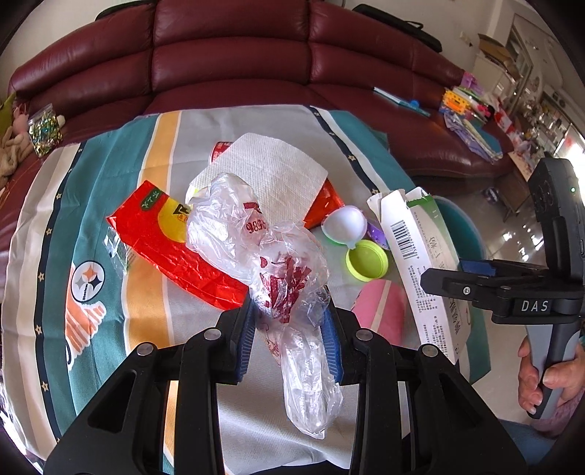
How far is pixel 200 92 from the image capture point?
0.656 meters

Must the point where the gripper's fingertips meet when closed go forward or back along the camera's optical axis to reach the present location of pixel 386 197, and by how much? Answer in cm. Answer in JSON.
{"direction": "forward", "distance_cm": 3.6}

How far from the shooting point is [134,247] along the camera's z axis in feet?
0.635

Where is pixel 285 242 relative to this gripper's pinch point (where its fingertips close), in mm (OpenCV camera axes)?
(0, -33, -24)

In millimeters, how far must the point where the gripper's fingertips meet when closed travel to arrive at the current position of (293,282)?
37

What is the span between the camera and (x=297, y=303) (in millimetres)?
96

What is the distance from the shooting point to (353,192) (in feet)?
1.129

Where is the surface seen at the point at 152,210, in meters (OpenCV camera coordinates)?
(-0.152, -0.031, 0.223)

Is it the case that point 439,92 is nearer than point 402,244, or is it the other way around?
point 402,244

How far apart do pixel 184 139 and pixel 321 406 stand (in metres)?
0.444

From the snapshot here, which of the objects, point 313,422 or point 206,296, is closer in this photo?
point 313,422

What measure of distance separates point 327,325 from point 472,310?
18.5 cm

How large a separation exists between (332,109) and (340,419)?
885 millimetres

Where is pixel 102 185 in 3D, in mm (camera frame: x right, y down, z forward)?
(-311, -89, 279)

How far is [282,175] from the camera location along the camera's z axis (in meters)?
0.266

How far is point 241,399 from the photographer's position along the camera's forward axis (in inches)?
6.65

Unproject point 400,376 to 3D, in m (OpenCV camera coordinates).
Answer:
(0.041, 0.050, 0.061)

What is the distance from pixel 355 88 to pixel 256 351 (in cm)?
118.2

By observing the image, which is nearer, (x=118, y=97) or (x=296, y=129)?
(x=296, y=129)

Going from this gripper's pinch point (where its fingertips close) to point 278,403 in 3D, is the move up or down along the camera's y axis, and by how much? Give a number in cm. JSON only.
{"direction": "down", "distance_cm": 12.4}

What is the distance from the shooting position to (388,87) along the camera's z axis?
0.977 m

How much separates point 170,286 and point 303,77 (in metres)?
1.053

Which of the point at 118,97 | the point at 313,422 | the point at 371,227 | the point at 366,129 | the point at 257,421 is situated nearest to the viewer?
the point at 313,422

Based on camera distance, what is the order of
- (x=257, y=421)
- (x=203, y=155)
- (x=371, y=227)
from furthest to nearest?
(x=203, y=155), (x=371, y=227), (x=257, y=421)

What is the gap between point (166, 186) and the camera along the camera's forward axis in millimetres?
297

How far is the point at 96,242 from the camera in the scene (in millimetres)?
227

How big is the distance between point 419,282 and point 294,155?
0.223 meters
